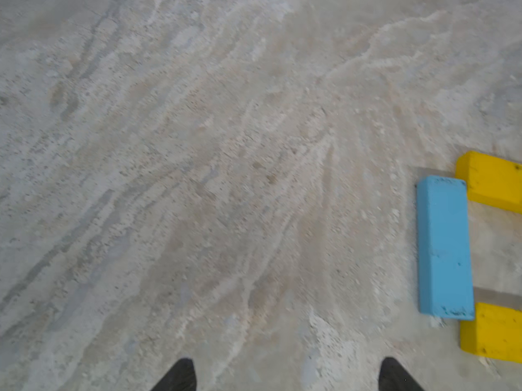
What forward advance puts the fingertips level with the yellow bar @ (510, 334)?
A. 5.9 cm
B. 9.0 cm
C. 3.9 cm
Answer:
A. 5.9 cm
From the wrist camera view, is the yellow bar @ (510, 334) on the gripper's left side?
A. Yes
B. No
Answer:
B. No
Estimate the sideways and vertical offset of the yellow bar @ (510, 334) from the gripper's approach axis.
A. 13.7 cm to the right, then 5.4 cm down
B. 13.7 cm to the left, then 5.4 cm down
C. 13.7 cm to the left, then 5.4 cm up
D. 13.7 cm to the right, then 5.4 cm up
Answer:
A. 13.7 cm to the right, then 5.4 cm down
